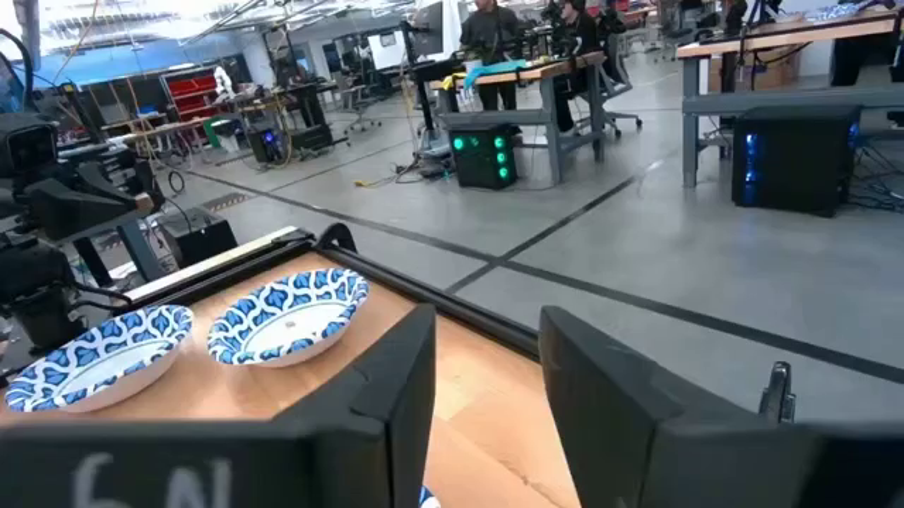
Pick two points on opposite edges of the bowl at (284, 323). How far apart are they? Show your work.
True size ≈ 17.6 cm
Edges: (207, 347), (367, 294)
Size in pixels = √((367 - 207)² + (347 - 294)²) = 169 px
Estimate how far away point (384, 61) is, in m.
4.877
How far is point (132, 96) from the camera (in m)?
4.387
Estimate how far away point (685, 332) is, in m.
1.672
